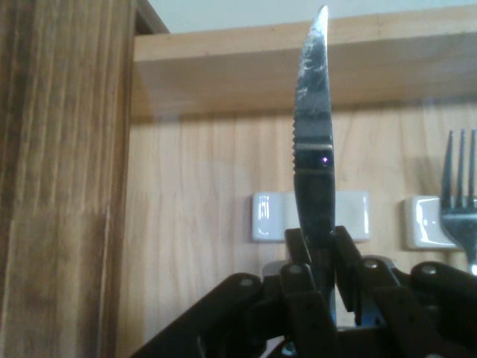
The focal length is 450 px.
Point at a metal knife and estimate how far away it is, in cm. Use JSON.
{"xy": [314, 179], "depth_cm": 16.6}
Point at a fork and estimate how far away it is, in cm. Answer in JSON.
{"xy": [459, 209], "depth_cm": 26.6}
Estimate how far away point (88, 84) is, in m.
0.232
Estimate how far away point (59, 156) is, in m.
0.223
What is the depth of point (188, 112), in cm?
32.2
